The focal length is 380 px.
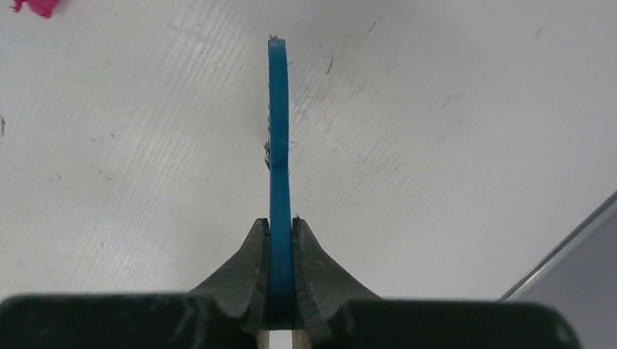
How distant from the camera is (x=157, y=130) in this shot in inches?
11.69

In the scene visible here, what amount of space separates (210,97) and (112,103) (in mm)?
76

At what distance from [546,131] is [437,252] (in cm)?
14.2

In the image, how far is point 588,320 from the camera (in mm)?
388

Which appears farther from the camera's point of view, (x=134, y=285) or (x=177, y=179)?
(x=134, y=285)

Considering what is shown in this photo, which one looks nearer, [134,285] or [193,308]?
[193,308]

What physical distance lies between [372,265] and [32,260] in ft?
1.065

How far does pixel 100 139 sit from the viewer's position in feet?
0.969

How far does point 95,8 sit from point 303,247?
0.834 feet

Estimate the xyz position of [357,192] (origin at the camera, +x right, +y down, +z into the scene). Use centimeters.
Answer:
(4.3, 1.6, 33.6)

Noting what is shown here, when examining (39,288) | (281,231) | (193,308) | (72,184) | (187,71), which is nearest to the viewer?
(193,308)

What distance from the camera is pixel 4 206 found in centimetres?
31.0

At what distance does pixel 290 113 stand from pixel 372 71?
0.071 metres

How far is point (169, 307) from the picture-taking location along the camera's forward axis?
0.033 m

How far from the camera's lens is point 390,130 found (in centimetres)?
31.5

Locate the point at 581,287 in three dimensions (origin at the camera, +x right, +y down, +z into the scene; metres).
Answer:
(0.273, 0.113, 0.388)

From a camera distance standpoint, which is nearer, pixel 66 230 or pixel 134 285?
pixel 66 230

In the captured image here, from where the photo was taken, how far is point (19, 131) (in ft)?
0.941

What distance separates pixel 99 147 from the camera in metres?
0.298

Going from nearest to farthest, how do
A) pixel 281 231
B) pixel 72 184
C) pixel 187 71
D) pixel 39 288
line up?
pixel 281 231
pixel 187 71
pixel 72 184
pixel 39 288

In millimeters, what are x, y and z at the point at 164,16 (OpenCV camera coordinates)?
(-104, -113, 265)

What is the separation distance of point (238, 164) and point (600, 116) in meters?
0.305

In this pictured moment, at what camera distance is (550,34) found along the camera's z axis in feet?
0.969
